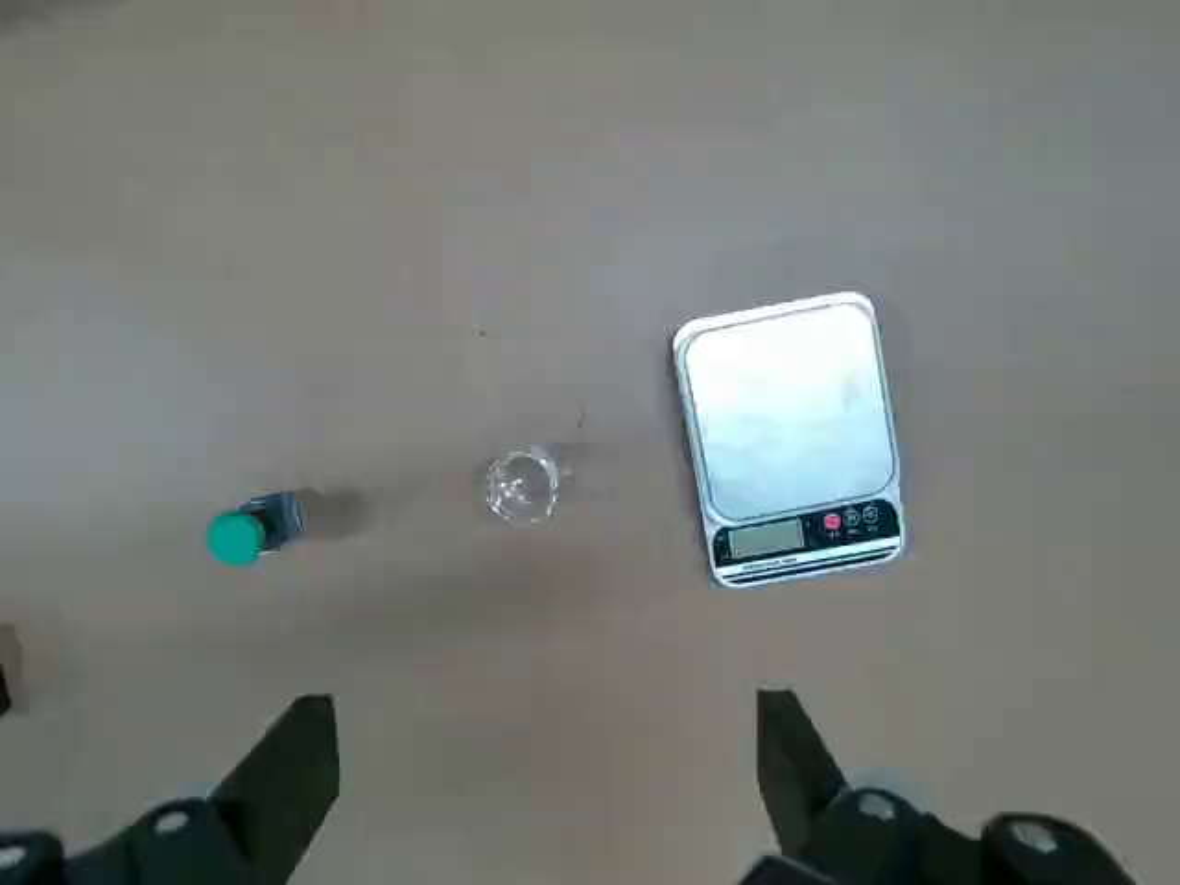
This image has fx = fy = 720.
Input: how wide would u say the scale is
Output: 14.3 cm
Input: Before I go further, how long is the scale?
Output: 20.3 cm
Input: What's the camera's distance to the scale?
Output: 50.6 cm
